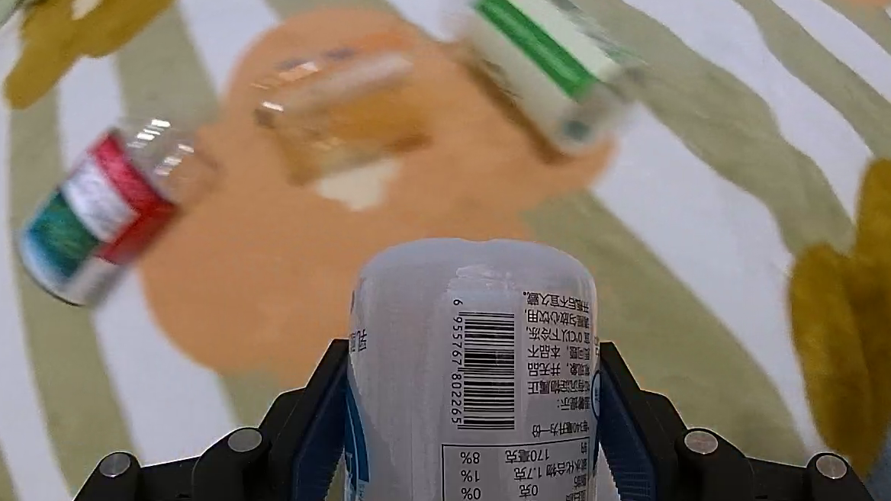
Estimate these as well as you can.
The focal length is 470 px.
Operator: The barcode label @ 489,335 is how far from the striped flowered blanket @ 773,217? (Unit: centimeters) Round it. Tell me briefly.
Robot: About 22 centimetres.
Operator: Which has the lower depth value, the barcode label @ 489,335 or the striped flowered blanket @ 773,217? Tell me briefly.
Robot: Going with the barcode label.
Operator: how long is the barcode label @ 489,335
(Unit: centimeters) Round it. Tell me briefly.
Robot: It's about 2 centimetres long.
